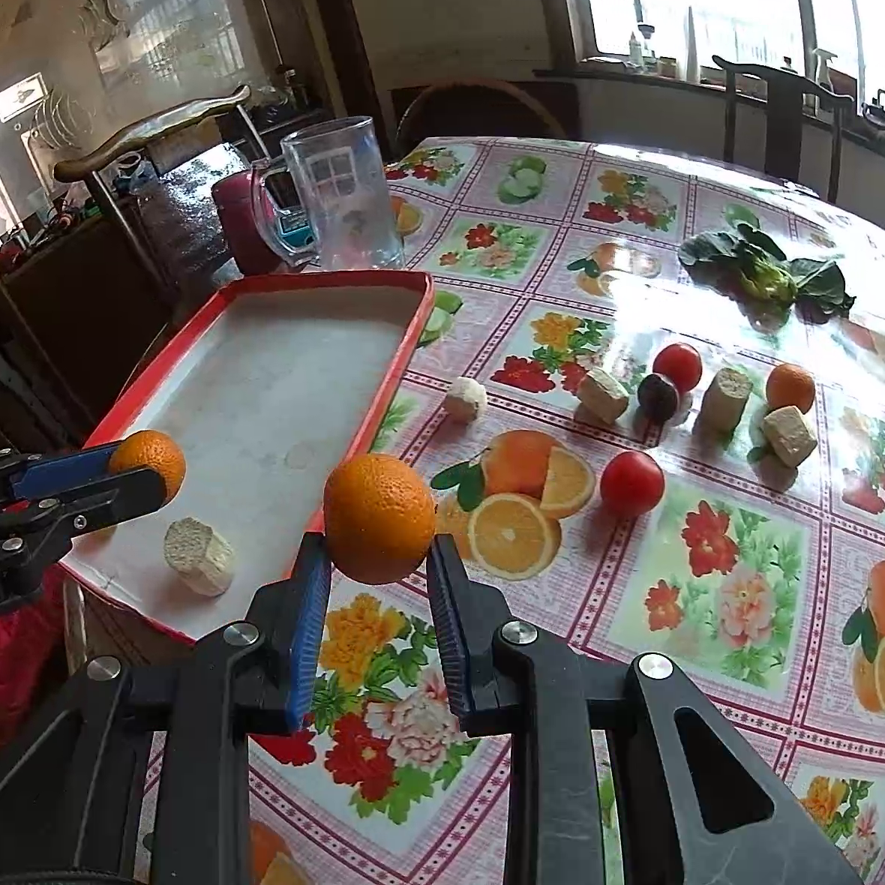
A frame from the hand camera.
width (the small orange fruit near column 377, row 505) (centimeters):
2.8
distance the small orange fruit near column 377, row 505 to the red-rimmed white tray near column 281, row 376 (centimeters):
24.6
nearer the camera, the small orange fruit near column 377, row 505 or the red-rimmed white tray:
small orange fruit
